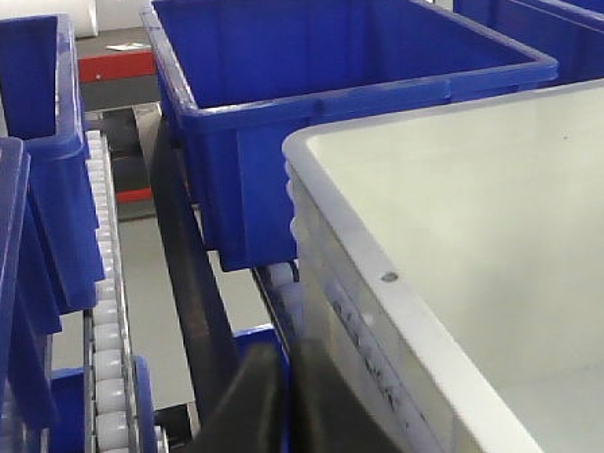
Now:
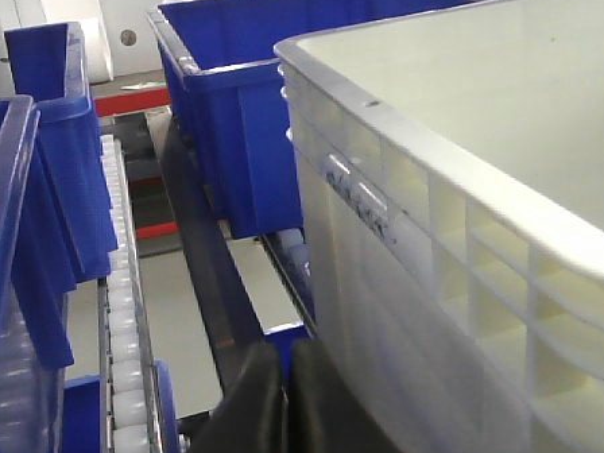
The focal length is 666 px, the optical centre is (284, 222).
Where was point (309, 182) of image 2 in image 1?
[310, 286]
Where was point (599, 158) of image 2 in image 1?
[597, 247]
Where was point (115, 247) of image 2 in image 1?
[101, 273]
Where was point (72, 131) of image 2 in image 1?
[62, 168]
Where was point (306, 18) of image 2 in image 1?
[304, 20]
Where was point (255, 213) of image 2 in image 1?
[246, 246]
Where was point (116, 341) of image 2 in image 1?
[100, 382]
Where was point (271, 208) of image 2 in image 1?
[262, 244]
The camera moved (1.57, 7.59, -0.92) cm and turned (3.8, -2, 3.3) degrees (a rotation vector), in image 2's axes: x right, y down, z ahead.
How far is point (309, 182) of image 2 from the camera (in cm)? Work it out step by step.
In image 1: (310, 286)
Lens distortion: small
With the camera's turn undone = (310, 286) rotated by (-3.8, 2, -3.3) degrees = (339, 329)
Disparity in y = 329 - 182 = 147 px
Pixels from centre = 329 - 222 = 107 px
Depth = (focal length · move down - pixels from centre · move ahead) / disparity = (666 · 7.59 - 107 · (-0.92)) / 147 = (5054.94 - (-98.44)) / 147 = 5153.38 / 147 = 35.1 cm
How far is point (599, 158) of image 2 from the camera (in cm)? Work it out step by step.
In image 1: (597, 247)
Lens distortion: small
With the camera's turn undone = (597, 247) rotated by (-3.8, 2, -3.3) degrees = (629, 273)
Disparity in y = 273 - 158 = 115 px
Pixels from centre = 273 - 222 = 51 px
Depth = (focal length · move down - pixels from centre · move ahead) / disparity = (666 · 7.59 - 51 · (-0.92)) / 115 = (5054.94 - (-46.92)) / 115 = 5101.86 / 115 = 44.4 cm
